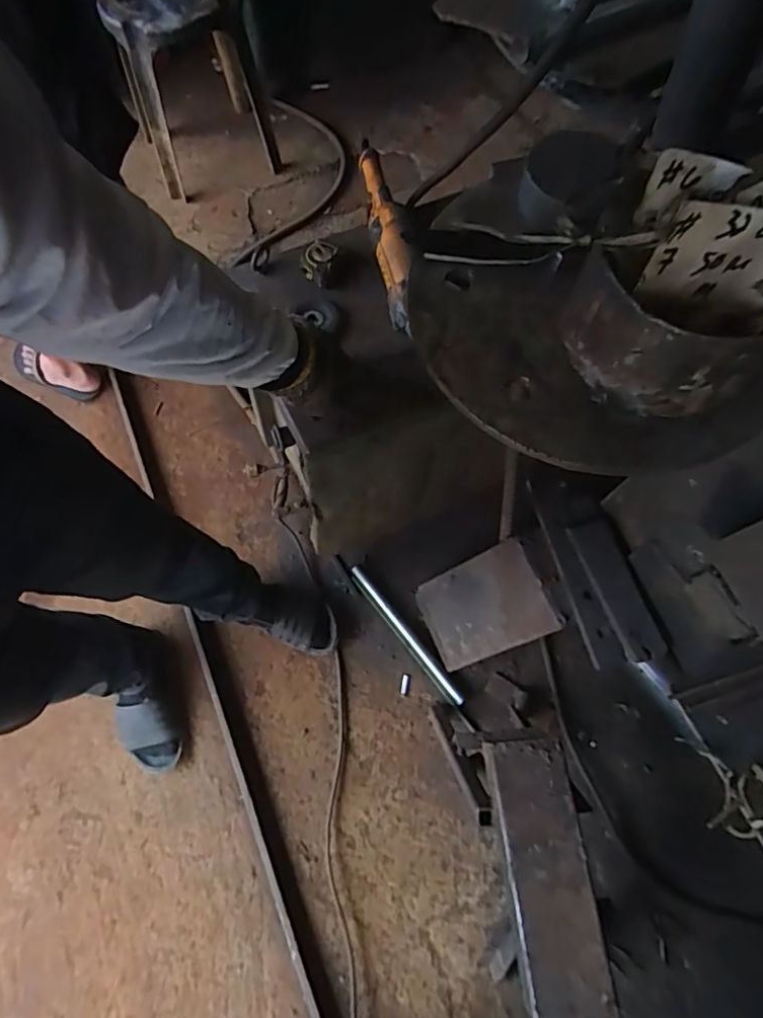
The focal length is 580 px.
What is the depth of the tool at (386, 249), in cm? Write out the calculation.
Opposite edges: (365, 141), (411, 334)
Real size parallel to the image plane ≈ 28.8 cm
Size in the image = √((411 - 365)² + (334 - 141)²) = 198 px
Distance from the camera = focal length · real size / size in the image = 580 · 28.8 / 198 = 84.4 cm
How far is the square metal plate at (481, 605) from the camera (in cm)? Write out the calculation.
Opposite edges: (430, 636), (541, 581)
Real size parallel to the image plane ≈ 21.1 cm
Size in the image = √((541 - 430)² + (636 - 581)²) = 124 px
Distance from the camera = focal length · real size / size in the image = 580 · 21.1 / 124 = 98.7 cm
